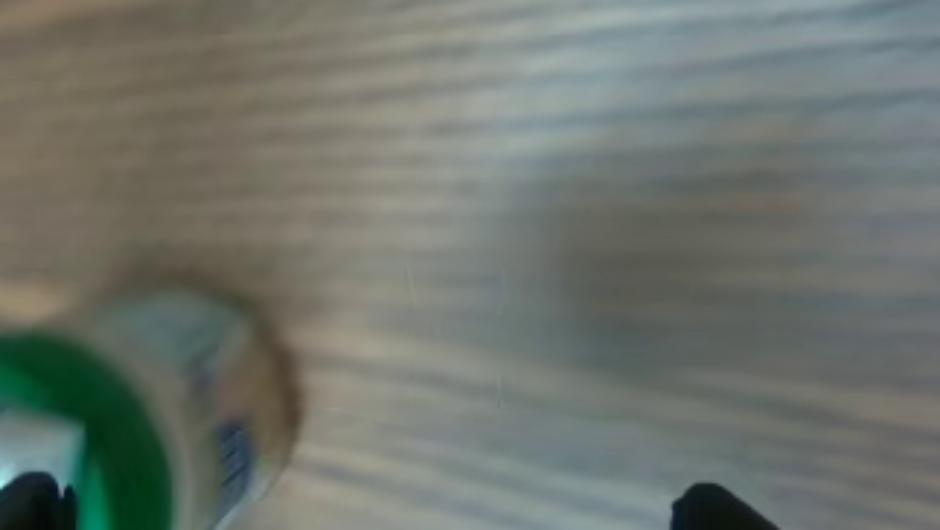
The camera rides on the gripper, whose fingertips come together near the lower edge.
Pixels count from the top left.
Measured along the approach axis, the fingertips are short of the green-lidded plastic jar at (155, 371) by 98 mm.
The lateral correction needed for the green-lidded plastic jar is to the left.
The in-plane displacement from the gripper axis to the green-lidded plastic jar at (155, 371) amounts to 53 mm left and 52 mm down.
